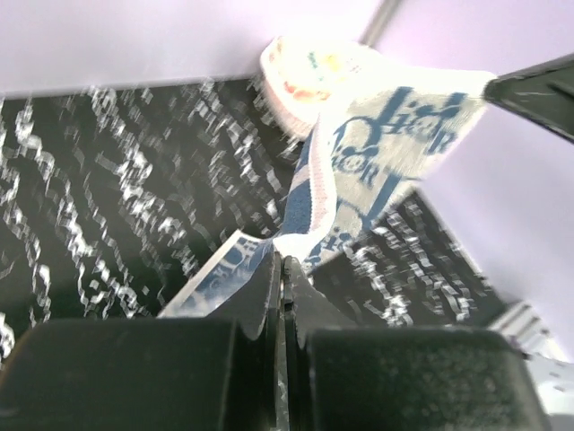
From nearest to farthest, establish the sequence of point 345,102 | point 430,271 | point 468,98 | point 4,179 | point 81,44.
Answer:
point 345,102
point 468,98
point 4,179
point 81,44
point 430,271

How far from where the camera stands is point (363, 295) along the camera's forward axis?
643 millimetres

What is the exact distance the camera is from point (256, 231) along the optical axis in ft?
2.070

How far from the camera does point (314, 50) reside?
0.836 meters

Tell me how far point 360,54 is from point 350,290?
0.626m

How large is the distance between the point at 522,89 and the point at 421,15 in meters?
0.701

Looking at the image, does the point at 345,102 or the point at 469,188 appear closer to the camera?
the point at 345,102

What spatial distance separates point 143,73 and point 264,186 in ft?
1.071

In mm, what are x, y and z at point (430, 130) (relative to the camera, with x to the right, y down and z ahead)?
(100, -62, 246)

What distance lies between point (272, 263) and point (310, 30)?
81.3 cm

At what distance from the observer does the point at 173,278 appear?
1.763ft

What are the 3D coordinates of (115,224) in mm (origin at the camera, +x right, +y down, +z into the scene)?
(-272, 10, 546)

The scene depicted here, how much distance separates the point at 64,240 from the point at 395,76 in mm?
507

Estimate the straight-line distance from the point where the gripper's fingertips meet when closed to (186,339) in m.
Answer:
0.114

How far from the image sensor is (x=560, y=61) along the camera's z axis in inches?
8.54

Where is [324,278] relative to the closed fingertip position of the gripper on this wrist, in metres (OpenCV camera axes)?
(0.066, 0.089, 0.482)

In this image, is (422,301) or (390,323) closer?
(390,323)

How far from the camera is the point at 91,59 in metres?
0.610

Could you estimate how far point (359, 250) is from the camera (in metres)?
0.690

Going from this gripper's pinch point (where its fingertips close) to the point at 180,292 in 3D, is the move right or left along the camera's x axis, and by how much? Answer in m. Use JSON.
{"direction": "left", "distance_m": 0.162}

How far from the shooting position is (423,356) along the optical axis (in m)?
0.032

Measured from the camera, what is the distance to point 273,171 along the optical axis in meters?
0.713

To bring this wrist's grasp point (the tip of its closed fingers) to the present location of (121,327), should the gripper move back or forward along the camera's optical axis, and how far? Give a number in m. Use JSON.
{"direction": "back", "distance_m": 0.116}

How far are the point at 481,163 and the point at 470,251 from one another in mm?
201

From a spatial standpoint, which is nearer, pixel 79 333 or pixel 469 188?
pixel 79 333

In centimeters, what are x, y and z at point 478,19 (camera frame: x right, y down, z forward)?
(38.5, -40.4, 70.0)

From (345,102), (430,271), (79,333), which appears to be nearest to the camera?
(79,333)
